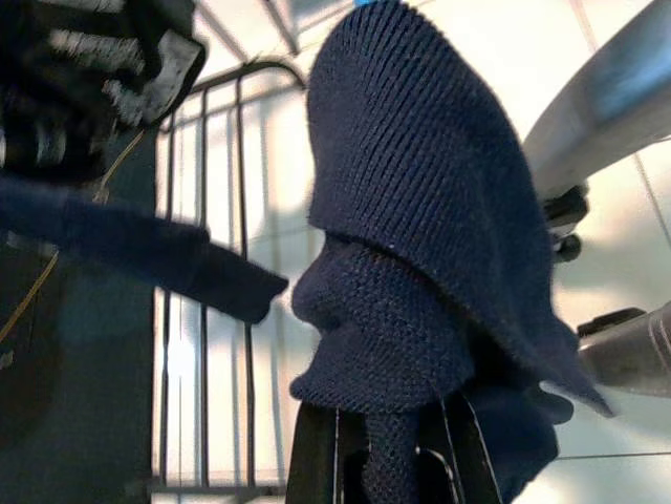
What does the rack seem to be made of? Dark metal wire
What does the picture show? A navy ribbed knit fabric hangs in front of the camera, with a dark wire rack, grey metallic parts and a pale tiled floor behind it.
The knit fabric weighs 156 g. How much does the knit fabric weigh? The knit fabric weighs 156 g.
Estimate depth: the point at (409, 242). 2.5 in
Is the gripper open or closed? Closed on the fabric, it seems
